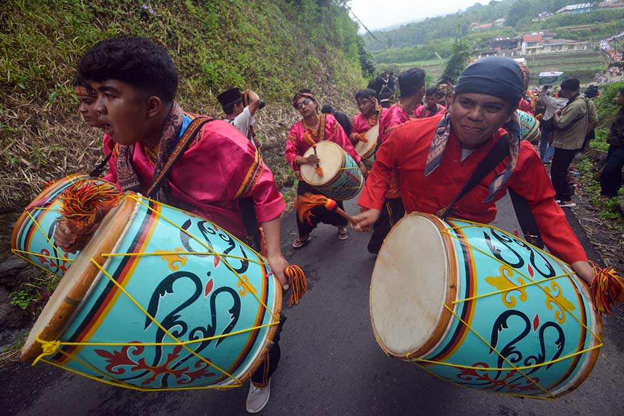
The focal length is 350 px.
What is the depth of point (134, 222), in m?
0.943
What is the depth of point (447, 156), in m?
1.383
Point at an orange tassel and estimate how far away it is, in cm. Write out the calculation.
Location: (87, 207)
Edges: (67, 250), (100, 183)
Size in pixels = √((100 - 67)² + (250 - 183)²) = 75 px
Physical size ≈ 21.7 cm
Distance = focal length · physical size / size in pixels = 350 · 21.7 / 75 = 101.3 cm
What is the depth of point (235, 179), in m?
1.203
